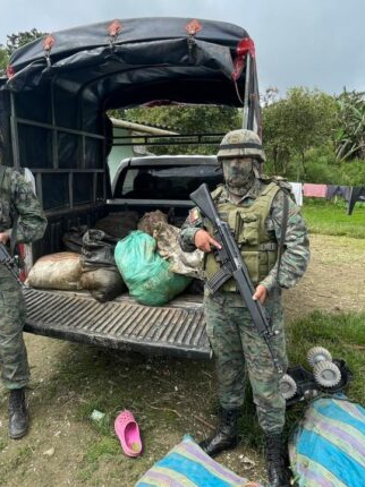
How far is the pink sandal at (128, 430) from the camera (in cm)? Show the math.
Edges: (119, 412), (138, 456)
Real span ≈ 29.8 cm
Apparent span = √((138 − 119)² + (456 − 412)²) = 48 px
Focal length ≈ 380 px
Distance = focal length × real span ÷ apparent span = 380 × 29.8 ÷ 48 = 235.9 cm
